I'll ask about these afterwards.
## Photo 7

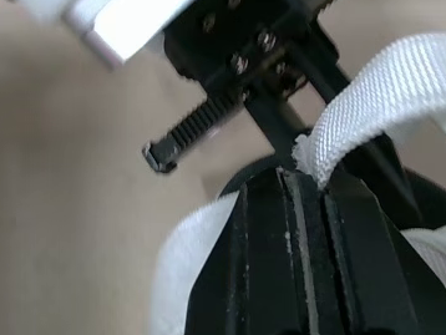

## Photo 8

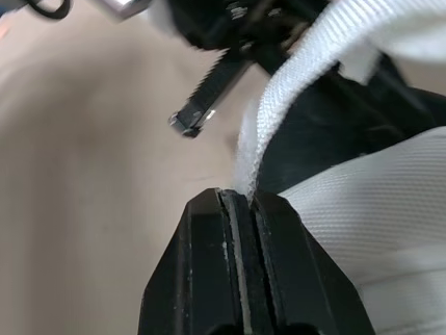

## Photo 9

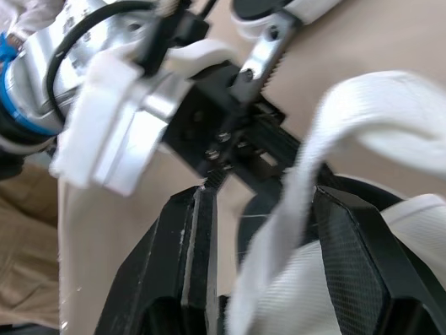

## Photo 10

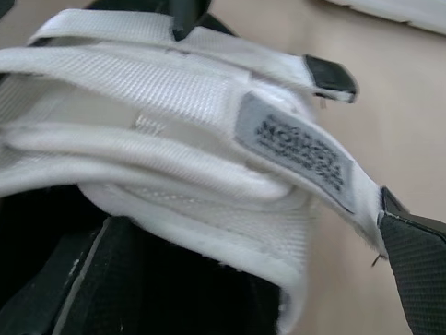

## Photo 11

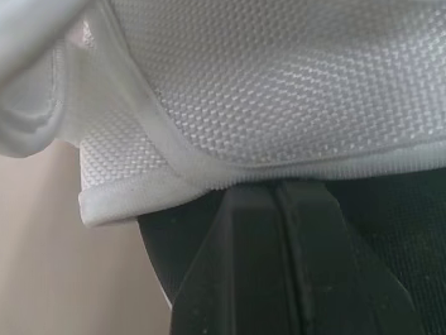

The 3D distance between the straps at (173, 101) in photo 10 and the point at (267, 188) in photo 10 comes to 0.029 metres.
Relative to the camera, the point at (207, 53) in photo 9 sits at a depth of 0.150 metres.
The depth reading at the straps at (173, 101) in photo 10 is 0.082 metres.
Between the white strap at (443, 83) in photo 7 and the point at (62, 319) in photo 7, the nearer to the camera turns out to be the white strap at (443, 83) in photo 7.
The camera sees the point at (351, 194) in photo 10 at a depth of 0.094 metres.
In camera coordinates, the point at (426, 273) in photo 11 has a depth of 0.083 metres.
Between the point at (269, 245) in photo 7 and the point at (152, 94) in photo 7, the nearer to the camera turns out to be the point at (269, 245) in photo 7.
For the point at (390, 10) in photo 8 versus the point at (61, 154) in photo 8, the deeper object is the point at (61, 154) in photo 8.
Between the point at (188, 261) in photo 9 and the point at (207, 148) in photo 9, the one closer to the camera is the point at (188, 261) in photo 9.
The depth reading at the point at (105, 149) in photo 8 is 0.212 metres.
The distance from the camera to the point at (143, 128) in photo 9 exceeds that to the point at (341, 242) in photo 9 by 0.025 metres.
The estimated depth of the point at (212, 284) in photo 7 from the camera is 0.064 metres.
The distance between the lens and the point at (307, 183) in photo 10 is 0.086 metres.
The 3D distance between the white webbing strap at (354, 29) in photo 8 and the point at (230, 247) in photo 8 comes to 0.054 metres.
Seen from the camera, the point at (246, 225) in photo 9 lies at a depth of 0.176 metres.
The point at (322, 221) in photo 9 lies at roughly 0.088 metres from the camera.
